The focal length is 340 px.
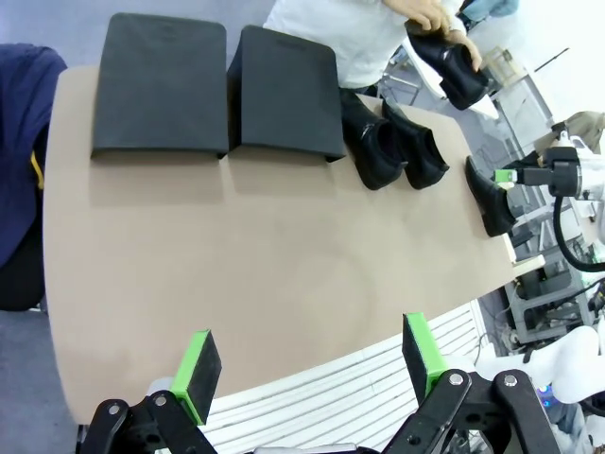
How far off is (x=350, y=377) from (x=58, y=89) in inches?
32.68

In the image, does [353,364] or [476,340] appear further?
[476,340]

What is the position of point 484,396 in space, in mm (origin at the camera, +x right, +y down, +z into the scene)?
(62, 56, 97)

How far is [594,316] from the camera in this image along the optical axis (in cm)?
174.3

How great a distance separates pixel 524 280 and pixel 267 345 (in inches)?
103.59

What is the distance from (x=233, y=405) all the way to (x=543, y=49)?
416.1 centimetres

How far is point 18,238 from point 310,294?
71.2 cm

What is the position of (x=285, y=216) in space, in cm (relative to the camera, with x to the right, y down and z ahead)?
(-3.1, -3.0, 61.4)

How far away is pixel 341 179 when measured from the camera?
28.14 inches

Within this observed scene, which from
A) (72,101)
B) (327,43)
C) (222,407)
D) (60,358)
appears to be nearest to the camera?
(60,358)

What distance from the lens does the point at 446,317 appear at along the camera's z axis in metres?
0.937

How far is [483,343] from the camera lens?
0.978m

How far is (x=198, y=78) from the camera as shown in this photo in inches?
19.92

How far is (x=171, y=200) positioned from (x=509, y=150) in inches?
161.54

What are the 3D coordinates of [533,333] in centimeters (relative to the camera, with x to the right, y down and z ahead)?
(176.8, 77.0, 214.3)

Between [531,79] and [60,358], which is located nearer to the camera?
[60,358]

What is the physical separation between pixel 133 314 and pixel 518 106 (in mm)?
4259

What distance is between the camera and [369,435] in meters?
0.686

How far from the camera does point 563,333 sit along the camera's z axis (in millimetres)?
1902

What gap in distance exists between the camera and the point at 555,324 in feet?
6.804

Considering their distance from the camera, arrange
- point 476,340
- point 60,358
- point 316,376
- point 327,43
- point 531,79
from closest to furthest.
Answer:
1. point 60,358
2. point 316,376
3. point 327,43
4. point 476,340
5. point 531,79

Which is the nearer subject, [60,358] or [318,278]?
[60,358]

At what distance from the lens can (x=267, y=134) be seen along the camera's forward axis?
22.44 inches
